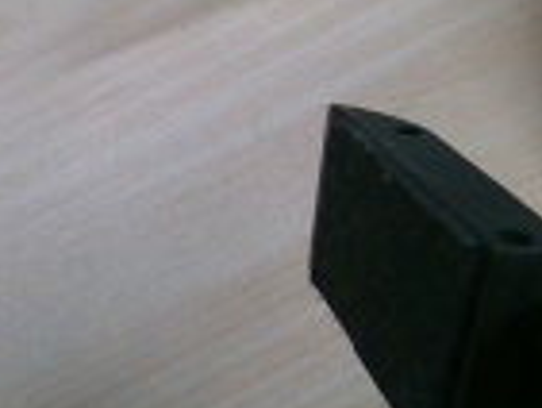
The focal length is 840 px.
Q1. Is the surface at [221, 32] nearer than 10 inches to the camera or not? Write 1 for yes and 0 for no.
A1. 1

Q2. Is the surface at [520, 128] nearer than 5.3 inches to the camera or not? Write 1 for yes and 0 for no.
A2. 0

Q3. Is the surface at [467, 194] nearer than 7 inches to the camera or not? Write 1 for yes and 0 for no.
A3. 1

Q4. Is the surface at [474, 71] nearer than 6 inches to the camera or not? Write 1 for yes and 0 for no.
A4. 0

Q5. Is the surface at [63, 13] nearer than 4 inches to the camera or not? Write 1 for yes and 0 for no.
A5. 0

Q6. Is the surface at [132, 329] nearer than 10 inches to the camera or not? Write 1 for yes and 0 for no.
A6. 1

